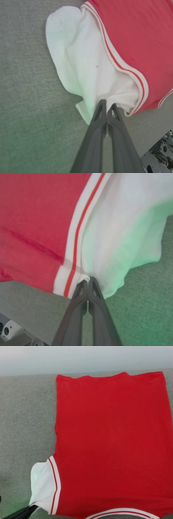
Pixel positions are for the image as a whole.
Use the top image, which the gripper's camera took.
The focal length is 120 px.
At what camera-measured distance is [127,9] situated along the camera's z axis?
18.0 cm

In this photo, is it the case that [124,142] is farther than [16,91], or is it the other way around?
[16,91]

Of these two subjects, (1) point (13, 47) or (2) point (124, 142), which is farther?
(1) point (13, 47)

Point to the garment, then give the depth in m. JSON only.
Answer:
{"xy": [147, 36], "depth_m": 0.197}

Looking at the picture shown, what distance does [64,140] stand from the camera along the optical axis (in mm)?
119

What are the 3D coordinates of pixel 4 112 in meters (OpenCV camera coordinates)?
(-0.065, 0.020, 0.106)

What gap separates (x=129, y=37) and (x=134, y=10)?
0.195 feet

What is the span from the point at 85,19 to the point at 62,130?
12.5cm

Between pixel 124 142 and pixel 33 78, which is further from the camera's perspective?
pixel 33 78

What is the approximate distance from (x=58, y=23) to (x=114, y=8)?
0.307 ft

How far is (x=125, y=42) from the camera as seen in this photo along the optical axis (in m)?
0.166

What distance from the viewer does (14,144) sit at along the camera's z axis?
0.106m

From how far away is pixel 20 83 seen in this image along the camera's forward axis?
0.112 m

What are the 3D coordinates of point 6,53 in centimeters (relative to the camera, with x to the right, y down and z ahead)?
(-6.8, -2.9, 11.2)

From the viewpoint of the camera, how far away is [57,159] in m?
0.115

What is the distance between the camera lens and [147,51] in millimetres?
186

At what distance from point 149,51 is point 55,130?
0.601 feet

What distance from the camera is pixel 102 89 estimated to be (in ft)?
0.395
